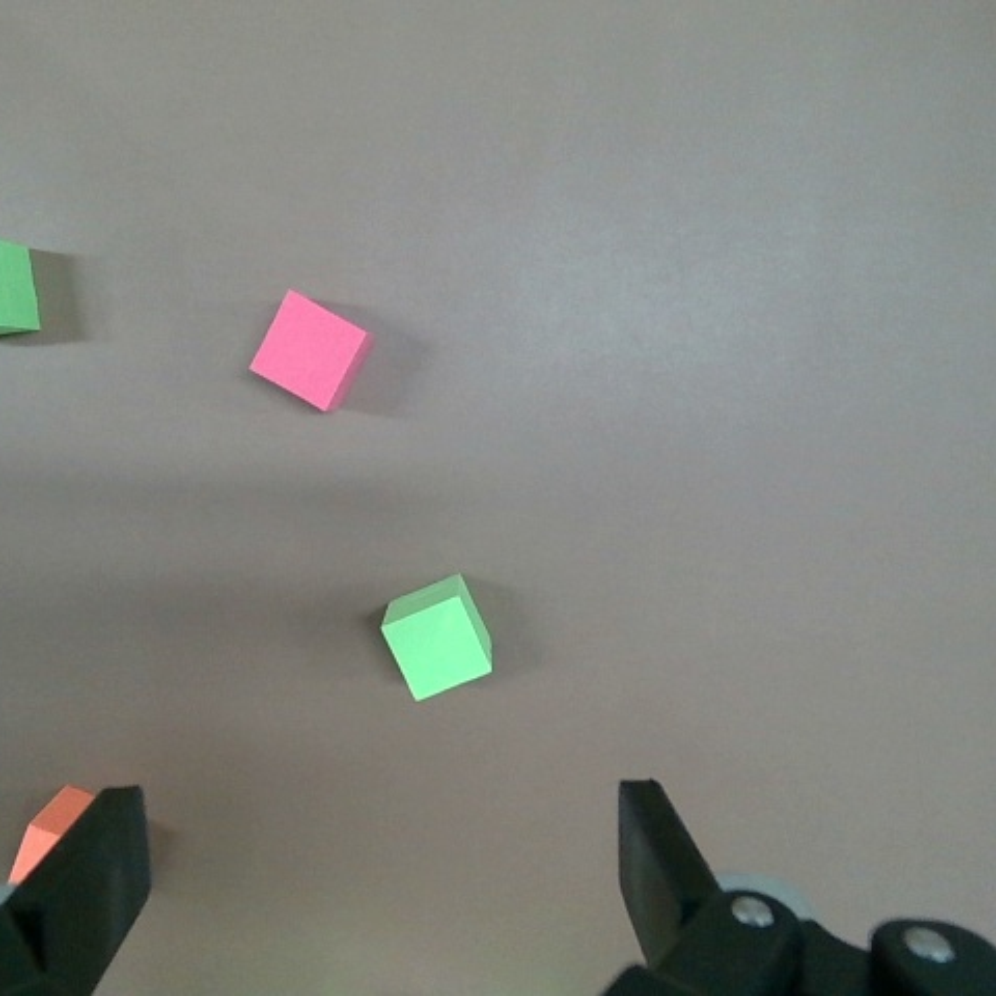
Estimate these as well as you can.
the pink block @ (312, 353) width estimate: 6.3 cm
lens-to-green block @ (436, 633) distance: 54.9 cm
